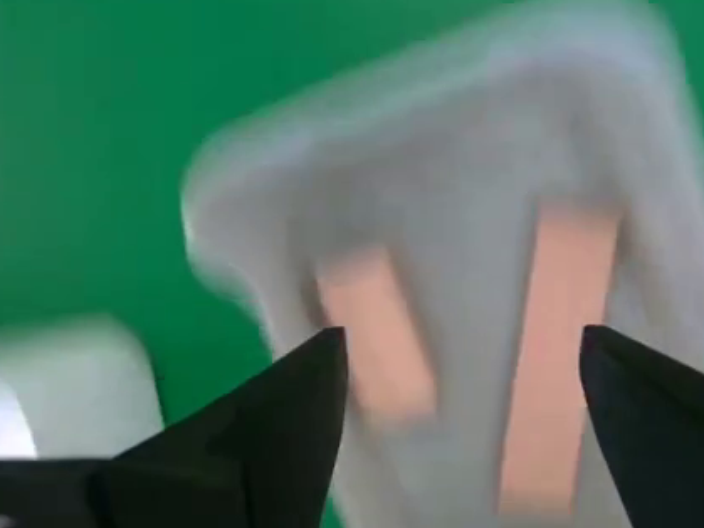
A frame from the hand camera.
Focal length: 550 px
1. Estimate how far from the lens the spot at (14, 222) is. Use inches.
10.5 in.
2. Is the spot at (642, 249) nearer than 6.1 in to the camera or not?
No.
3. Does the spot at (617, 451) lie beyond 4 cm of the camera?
Yes.
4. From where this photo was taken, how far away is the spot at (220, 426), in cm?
6.7 cm.
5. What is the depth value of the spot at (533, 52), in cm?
20.2 cm.
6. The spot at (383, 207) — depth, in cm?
22.6 cm.
